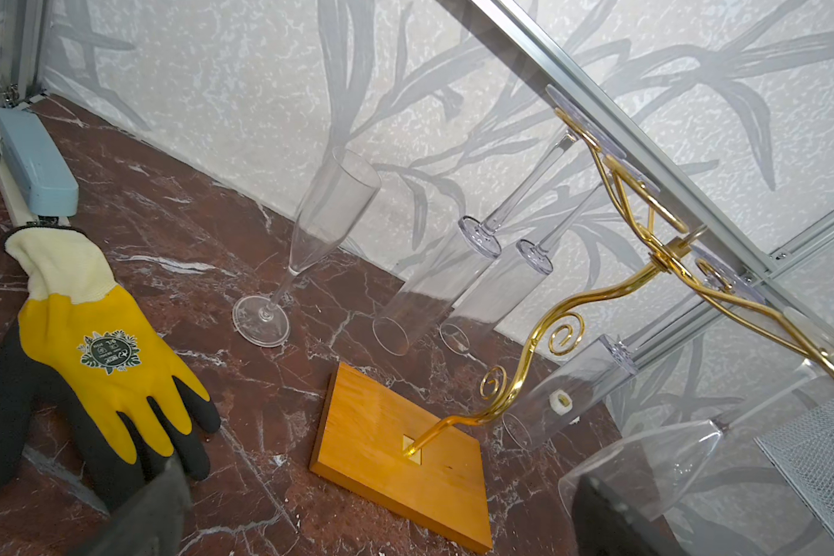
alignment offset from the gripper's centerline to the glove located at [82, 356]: Left by 8 in, down by 4 in
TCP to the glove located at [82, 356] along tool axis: 7 in
